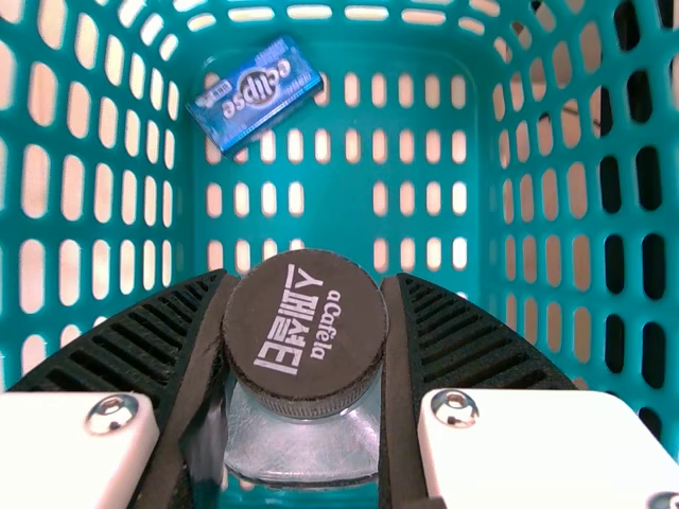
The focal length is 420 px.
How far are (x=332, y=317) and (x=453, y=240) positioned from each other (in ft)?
0.65

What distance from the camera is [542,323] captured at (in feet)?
0.73

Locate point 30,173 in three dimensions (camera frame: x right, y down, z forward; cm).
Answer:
(-10.7, -2.6, 14.2)

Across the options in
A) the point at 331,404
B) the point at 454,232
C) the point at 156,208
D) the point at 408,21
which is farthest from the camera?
the point at 454,232

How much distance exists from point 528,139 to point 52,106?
0.734 ft

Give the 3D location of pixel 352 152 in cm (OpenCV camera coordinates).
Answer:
(0.9, -6.3, 27.4)

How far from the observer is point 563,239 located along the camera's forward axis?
0.20 m

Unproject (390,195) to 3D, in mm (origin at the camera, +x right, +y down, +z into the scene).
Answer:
(34, -35, 276)

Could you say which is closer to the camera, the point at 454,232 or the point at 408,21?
the point at 408,21

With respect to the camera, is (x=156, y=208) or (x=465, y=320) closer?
(x=465, y=320)

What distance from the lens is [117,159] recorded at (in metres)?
0.19

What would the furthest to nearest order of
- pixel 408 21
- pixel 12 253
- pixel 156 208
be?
pixel 408 21 > pixel 156 208 > pixel 12 253

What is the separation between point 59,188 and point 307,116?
0.16m

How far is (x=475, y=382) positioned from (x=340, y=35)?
0.24m

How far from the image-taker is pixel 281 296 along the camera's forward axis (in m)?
0.10

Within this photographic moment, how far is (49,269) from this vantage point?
15.1 cm

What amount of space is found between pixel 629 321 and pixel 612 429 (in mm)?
126

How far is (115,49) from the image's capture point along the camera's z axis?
18.8 centimetres

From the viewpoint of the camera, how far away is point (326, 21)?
0.814 ft

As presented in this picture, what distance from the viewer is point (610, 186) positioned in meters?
0.17

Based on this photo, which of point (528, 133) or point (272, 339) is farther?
point (528, 133)

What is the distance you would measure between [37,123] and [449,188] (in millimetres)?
224

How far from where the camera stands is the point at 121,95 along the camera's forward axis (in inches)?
7.58
